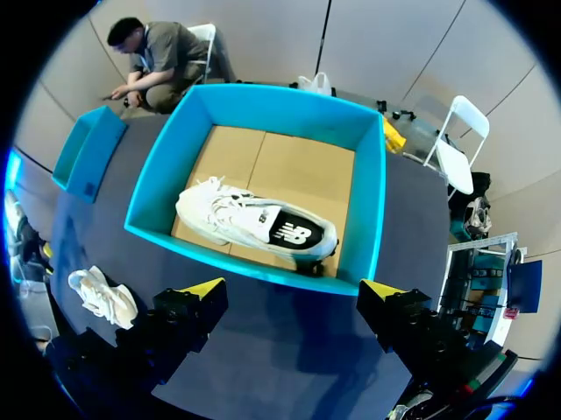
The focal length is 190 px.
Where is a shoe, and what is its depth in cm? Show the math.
Position in the image: (224, 213)
Opposite edges: (248, 246), (265, 199)
Size in pixels = √((265 - 248)² + (246 - 199)²) = 50 px
Physical size ≈ 6.9 cm
Distance from the camera = focal length × physical size / size in pixels = 190 × 6.9 / 50 = 26.2 cm
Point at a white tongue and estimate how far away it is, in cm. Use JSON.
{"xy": [256, 219], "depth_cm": 24.3}
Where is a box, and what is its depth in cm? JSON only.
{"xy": [293, 113], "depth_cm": 32.2}
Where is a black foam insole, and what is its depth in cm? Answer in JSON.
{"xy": [293, 232], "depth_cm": 30.6}
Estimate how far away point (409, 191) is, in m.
0.393
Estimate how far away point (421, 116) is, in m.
1.345
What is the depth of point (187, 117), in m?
0.285
